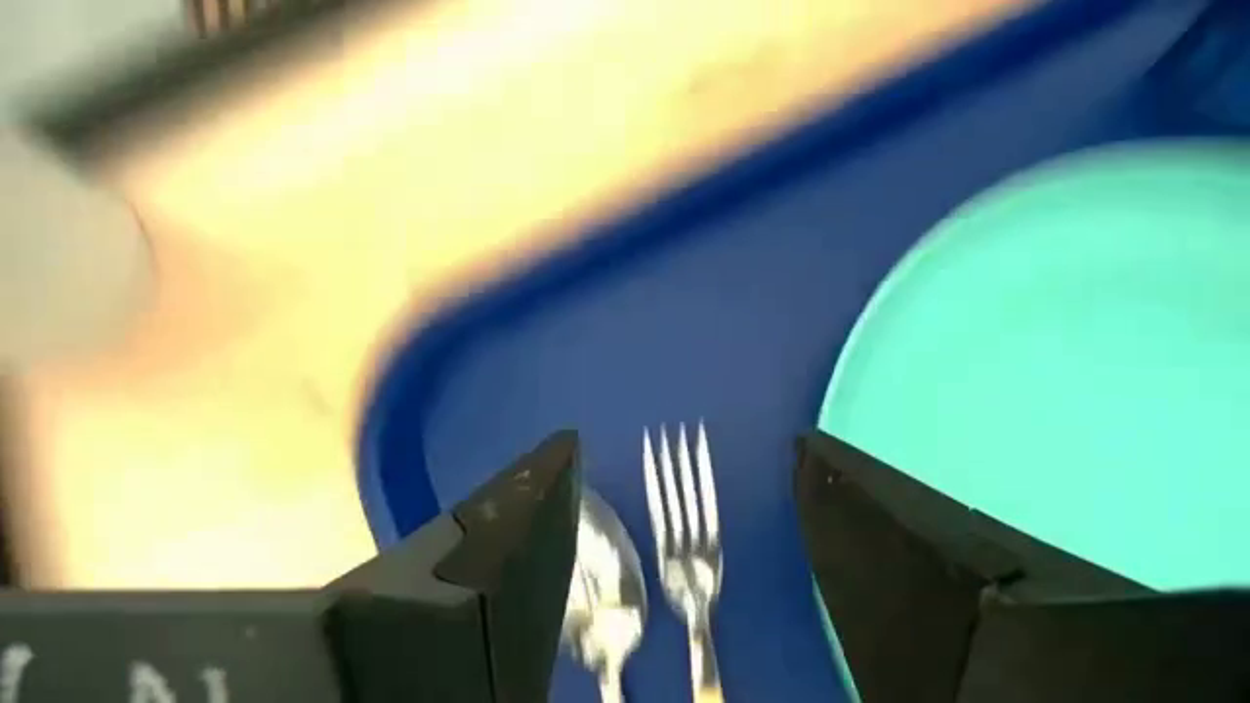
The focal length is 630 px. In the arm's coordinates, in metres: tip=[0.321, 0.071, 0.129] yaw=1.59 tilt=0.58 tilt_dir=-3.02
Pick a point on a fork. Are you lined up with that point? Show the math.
Fork: pixel (680, 512)
Where the gripper would land: (683, 489)
Gap right in the picture ≈ -0.001 m
Gap up in the picture ≈ -0.008 m
Picture right, in the arm's axes = (cos(yaw), sin(yaw)) = (cos(1.59), sin(1.59)) = (-0.019, 1.000)
Picture up, in the arm's axes = (-sin(yaw), cos(yaw)) = (-1.000, -0.019)
Move = gap right * picture right + gap up * picture up = -0.001 * (-0.019, 1.000) + (-0.008) * (-1.000, -0.019) = (0.008, -0.001) m
Goal = tip + move = (0.321, 0.071) + (0.008, -0.001) = (0.329, 0.070) m
Distance to move = sqrt(0.008^2 + (-0.001)^2) = 0.008 m
Lined up (within 0.02 m)? 0.008 < 0.02, so yes
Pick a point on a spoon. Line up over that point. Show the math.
Spoon: pixel (600, 575)
Where the gripper would land: (683, 489)
Gap right in the picture ≈ -0.031 m
Gap up in the picture ≈ -0.030 m
Picture right, in the arm's axes = (cos(yaw), sin(yaw)) = (cos(1.59), sin(1.59)) = (-0.019, 1.000)
Picture up, in the arm's axes = (-sin(yaw), cos(yaw)) = (-1.000, -0.019)
Move = gap right * picture right + gap up * picture up = -0.031 * (-0.019, 1.000) + (-0.030) * (-1.000, -0.019) = (0.031, -0.030) m
Goal = tip + move = (0.321, 0.071) + (0.031, -0.030) = (0.352, 0.041) m
Distance to move = sqrt(0.031^2 + (-0.030)^2) = 0.043 m
Lined up already (within 0.02 m)? 0.043 >= 0.02, so no
